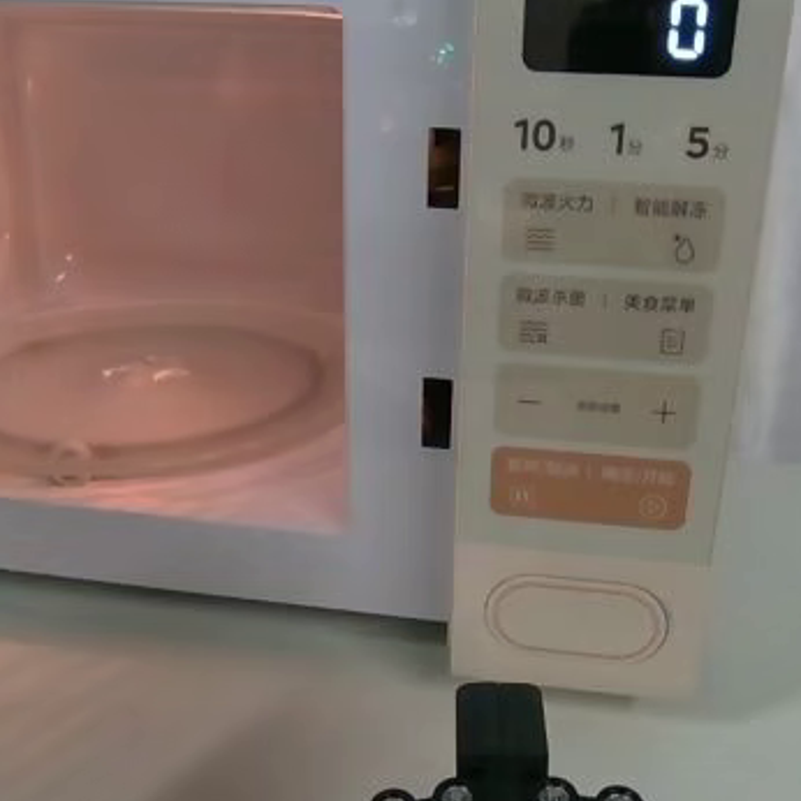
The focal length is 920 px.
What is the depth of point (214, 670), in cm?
32.2
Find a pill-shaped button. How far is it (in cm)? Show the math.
Location: (575, 621)
Edges: (484, 608), (668, 626)
Size in pixels = √((668 - 484)² + (626 - 608)²) = 185 px
Real size ≈ 5.8 cm
Depth = focal length · real size / size in pixels = 920 · 5.8 / 185 = 28.8 cm
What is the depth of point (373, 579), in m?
0.317
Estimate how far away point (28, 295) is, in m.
0.560
